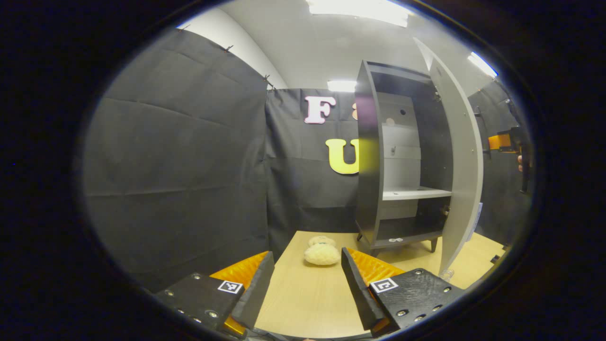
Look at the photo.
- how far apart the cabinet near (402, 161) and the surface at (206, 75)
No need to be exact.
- approx. 127 cm
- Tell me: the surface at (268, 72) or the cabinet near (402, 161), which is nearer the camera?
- the cabinet near (402, 161)
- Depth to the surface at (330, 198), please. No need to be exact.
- approx. 118 cm
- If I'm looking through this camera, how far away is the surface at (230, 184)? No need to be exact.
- approx. 88 cm
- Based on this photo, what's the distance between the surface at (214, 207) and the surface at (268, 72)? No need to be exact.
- approx. 283 cm
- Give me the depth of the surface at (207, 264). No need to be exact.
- approx. 58 cm
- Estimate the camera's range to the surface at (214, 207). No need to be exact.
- approx. 73 cm
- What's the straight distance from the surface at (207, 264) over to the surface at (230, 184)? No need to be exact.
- approx. 60 cm
